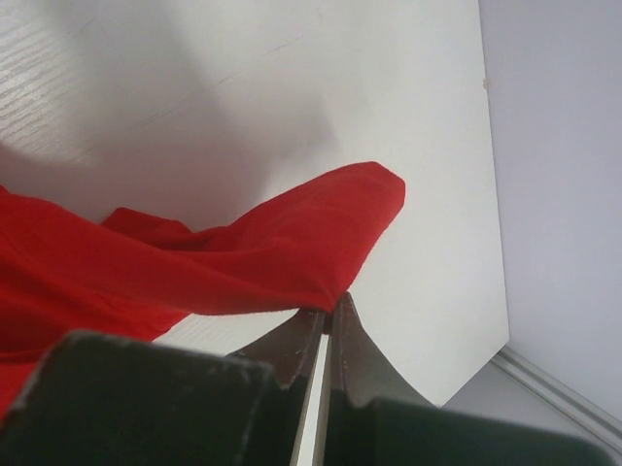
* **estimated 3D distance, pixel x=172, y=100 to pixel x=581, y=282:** 46.9cm
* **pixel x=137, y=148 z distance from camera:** 20.4cm
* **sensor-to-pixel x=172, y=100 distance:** 20.7cm
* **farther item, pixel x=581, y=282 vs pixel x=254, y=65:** pixel x=581, y=282
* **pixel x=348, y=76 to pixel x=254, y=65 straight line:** 7.8cm
